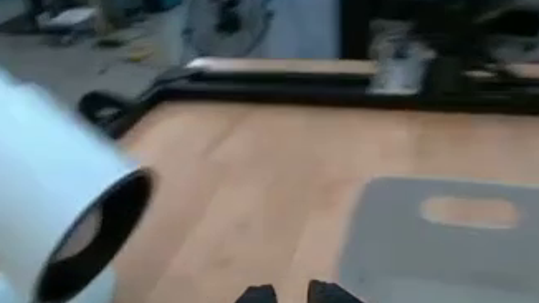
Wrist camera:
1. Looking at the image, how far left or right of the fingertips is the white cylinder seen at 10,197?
5.4 in left
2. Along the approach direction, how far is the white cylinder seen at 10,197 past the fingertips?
7.2 in
